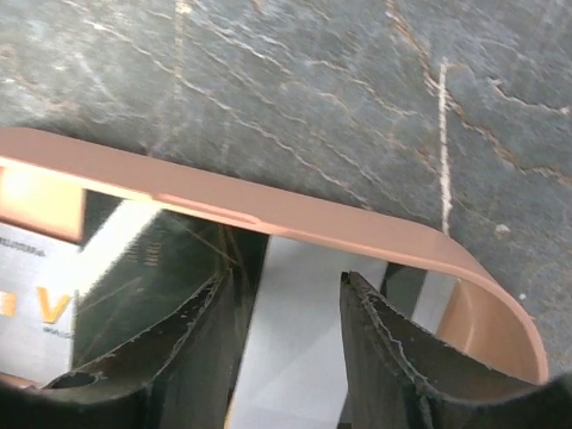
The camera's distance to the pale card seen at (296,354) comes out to seventeen centimetres.
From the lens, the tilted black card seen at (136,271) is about sixteen centimetres away.
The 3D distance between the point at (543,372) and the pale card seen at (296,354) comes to seven centimetres.
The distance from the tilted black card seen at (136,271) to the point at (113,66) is six centimetres.
